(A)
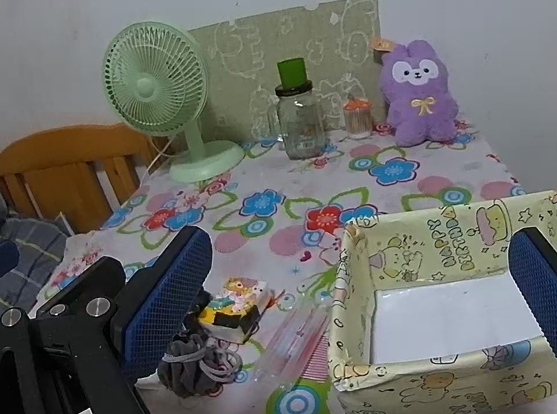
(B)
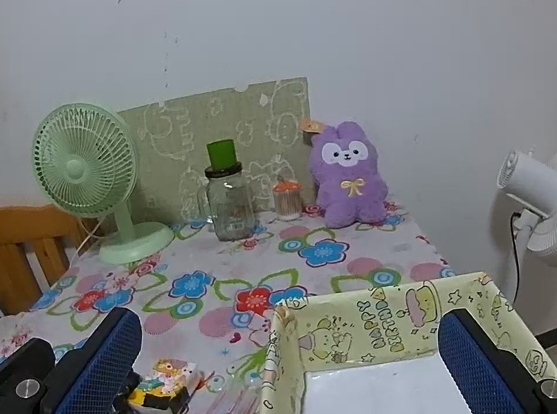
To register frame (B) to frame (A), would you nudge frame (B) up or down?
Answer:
up
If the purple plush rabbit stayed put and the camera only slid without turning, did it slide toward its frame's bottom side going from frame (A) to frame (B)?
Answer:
no
